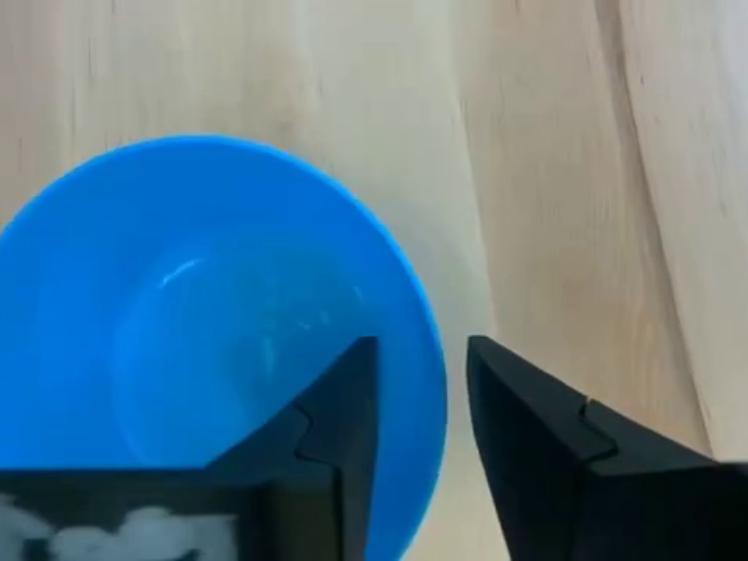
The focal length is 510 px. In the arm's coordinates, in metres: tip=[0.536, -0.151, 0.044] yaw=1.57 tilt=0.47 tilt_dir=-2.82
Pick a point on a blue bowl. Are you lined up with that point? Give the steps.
Blue bowl: at (192, 271)
Spot straight below the gripper: (436, 361)
Gap right in the image ≈ -0.073 m
Gap up in the image ≈ 0.024 m
Image right, in the arm's axes = (cos(yaw), sin(yaw)) = (cos(1.57), sin(1.57)) = (0.001, 1.000)
Image up, in the arm's axes = (-sin(yaw), cos(yaw)) = (-1.000, 0.001)
Move = gap right * image right + gap up * image up = -0.073 * (0.001, 1.000) + 0.024 * (-1.000, 0.001) = (-0.024, -0.073) m
Target = tip + move = (0.536, -0.151) + (-0.024, -0.073) = (0.512, -0.224) m
Length of the move = sqrt((-0.024)^2 + (-0.073)^2) = 0.077 m
Lined up (within 0.02 m)? 0.077 >= 0.02, so no
